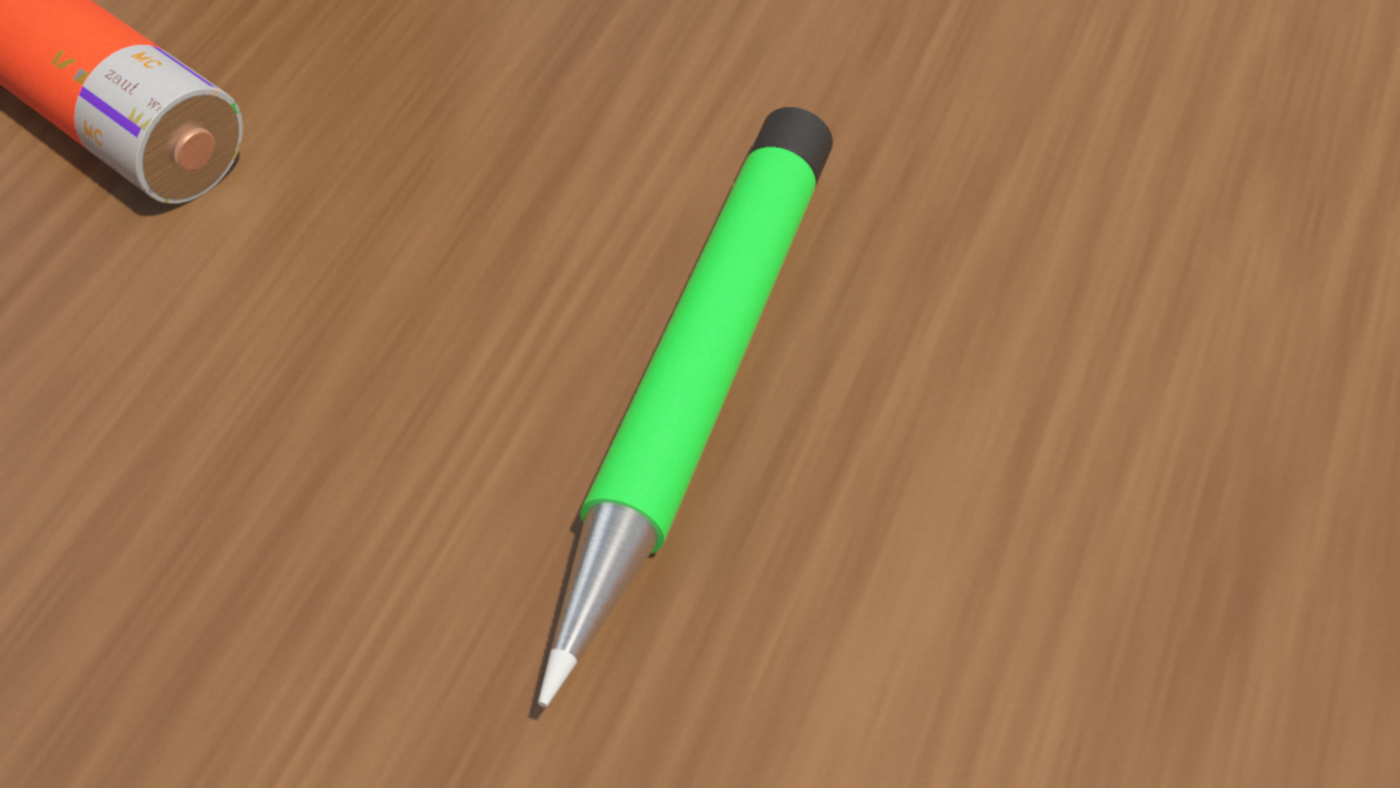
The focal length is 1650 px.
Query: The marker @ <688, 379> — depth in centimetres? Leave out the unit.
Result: 23.7
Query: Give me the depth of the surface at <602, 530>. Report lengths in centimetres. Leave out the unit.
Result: 22.2
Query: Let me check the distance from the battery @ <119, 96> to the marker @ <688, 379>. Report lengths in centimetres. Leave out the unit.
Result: 10.5
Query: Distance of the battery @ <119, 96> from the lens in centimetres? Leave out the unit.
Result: 26.3
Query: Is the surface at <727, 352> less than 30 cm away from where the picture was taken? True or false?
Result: true
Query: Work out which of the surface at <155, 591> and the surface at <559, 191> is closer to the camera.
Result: surface at <155, 591>
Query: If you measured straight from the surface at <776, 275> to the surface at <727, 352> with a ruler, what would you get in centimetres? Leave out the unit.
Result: 2.1
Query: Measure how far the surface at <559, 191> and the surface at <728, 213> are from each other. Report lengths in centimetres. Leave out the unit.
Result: 3.4
